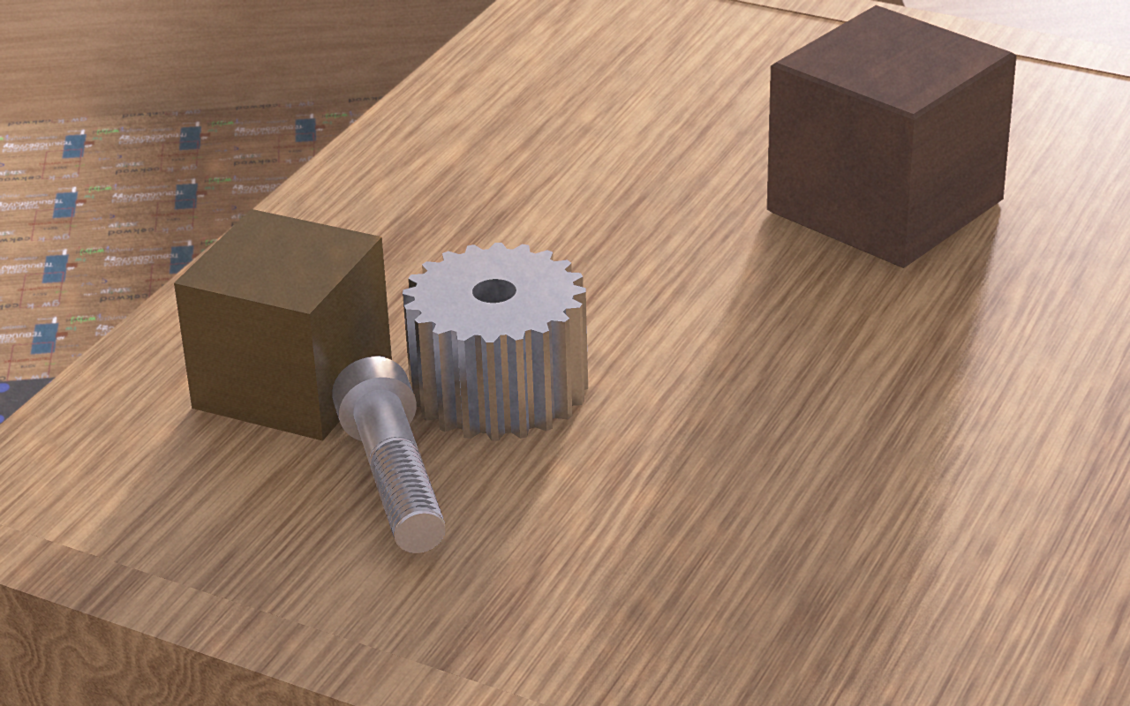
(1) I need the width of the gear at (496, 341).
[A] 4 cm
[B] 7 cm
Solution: A
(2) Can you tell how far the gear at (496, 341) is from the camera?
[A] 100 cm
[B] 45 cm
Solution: B
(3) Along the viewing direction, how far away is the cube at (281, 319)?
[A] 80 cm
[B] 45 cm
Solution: B
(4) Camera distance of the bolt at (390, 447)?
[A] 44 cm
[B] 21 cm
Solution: A
